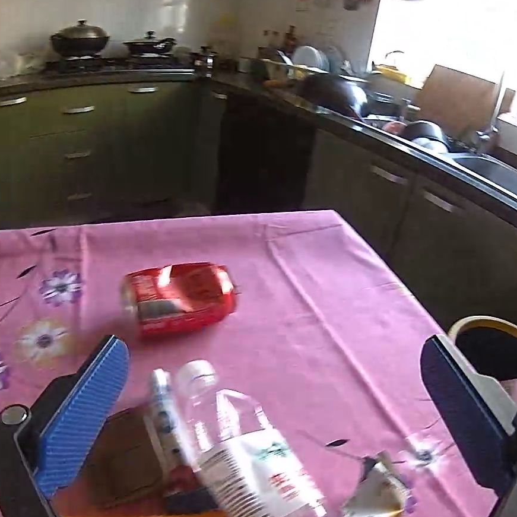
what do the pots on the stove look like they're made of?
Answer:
they look like they're made of metal.
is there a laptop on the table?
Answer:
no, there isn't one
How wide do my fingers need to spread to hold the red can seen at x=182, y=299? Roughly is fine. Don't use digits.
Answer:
Seventy-two millimetres.
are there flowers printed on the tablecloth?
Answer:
yes, there are
